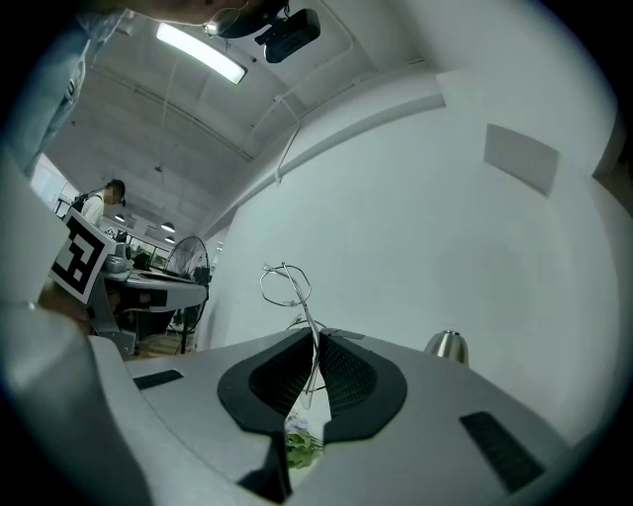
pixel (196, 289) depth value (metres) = 0.16
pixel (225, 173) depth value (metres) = 2.95
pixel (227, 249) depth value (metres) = 1.44
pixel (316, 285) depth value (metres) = 0.53
